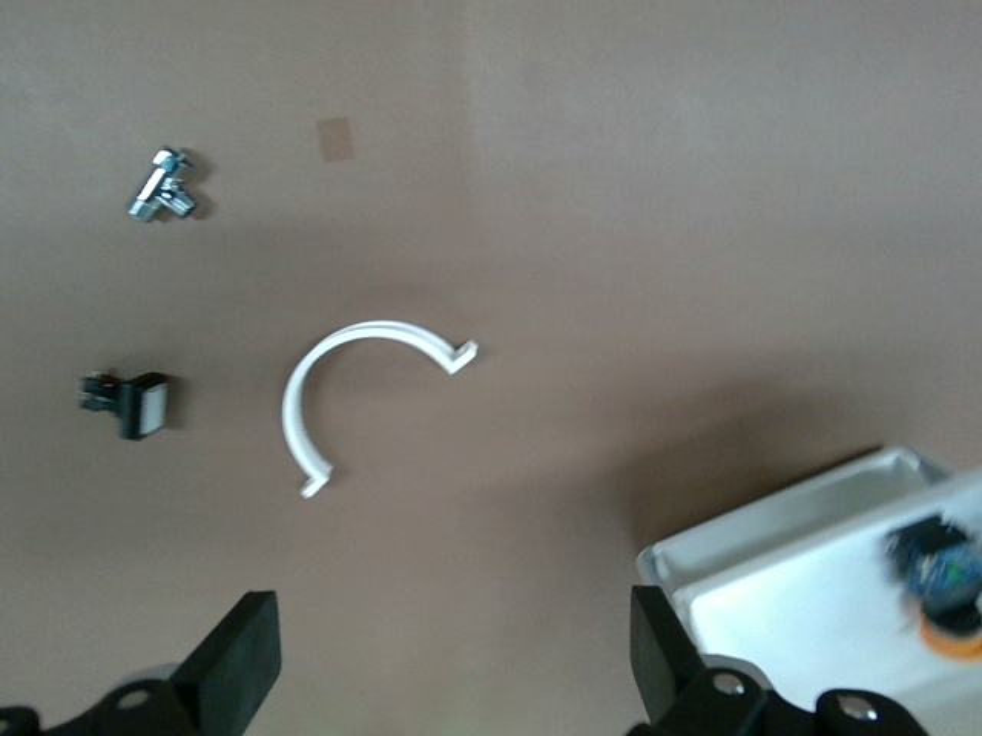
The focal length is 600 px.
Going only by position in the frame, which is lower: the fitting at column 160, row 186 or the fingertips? the fingertips
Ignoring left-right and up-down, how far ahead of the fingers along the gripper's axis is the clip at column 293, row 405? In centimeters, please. 34
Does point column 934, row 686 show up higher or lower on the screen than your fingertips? lower
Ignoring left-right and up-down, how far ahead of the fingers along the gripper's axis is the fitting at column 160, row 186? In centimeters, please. 29
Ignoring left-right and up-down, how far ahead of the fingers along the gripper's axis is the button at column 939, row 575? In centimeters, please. 26
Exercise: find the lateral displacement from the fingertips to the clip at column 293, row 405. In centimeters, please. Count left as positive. 16
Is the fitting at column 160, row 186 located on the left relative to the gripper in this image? yes
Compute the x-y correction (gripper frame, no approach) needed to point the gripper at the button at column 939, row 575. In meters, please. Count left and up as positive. (-0.34, -0.11)
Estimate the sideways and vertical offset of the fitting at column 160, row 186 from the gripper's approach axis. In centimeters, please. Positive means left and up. (24, 18)
